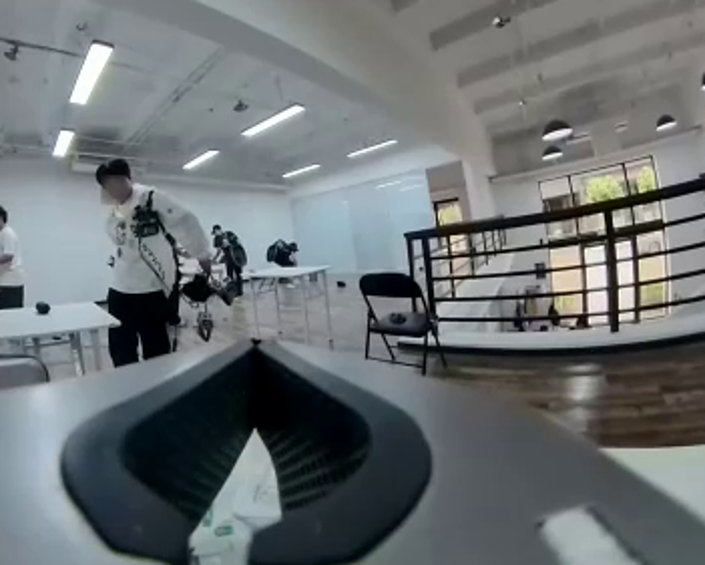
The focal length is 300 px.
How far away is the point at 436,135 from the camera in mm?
3616

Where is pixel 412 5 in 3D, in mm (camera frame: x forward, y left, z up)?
(2452, -871, 2829)

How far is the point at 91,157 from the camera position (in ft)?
12.152

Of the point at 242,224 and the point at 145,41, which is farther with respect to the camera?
the point at 242,224

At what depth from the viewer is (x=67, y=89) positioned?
206.9cm

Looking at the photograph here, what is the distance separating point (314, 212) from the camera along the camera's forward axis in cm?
591.5

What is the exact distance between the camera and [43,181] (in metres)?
3.284

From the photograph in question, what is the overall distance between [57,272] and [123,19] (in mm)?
4548

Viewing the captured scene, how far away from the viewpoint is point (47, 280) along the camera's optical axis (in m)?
3.602

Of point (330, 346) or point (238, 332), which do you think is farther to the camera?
point (238, 332)

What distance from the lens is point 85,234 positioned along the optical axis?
4.080 meters

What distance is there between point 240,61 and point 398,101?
7.302 feet

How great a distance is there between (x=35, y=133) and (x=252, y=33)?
486.0 centimetres

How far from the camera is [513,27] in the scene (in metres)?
3.303

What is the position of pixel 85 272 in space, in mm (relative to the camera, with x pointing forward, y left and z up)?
(4160, 4708, -133)

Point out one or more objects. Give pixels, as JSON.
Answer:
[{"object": "pack", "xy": [229, 519]}]

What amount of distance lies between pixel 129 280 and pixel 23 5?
2584mm

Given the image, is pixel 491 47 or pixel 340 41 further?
pixel 491 47
